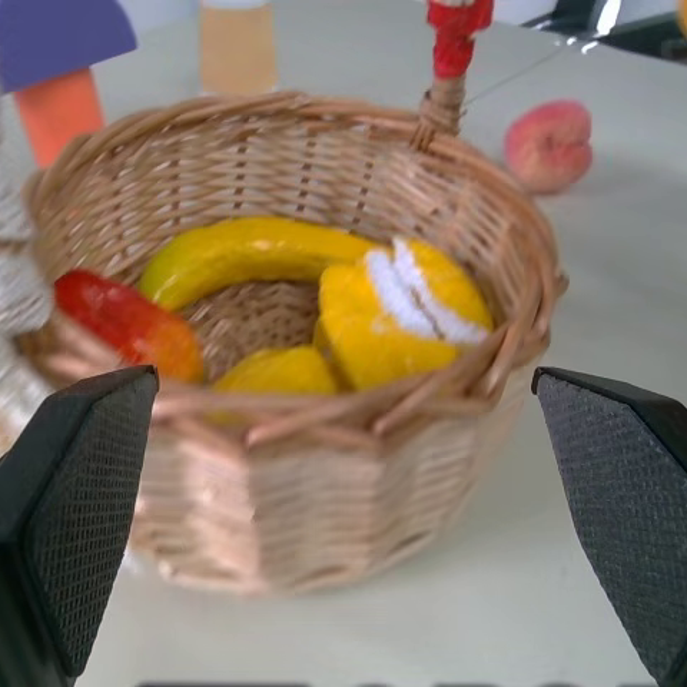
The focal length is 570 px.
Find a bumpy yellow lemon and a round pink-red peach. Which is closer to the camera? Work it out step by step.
Bumpy yellow lemon: pixel (279, 372), depth ~ 21.9 cm
Round pink-red peach: pixel (550, 142), depth ~ 37.4 cm
Compare the depths: 21.9 < 37.4
Answer: bumpy yellow lemon
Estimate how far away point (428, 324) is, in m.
0.220
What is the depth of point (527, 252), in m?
0.198
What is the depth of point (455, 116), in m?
0.236
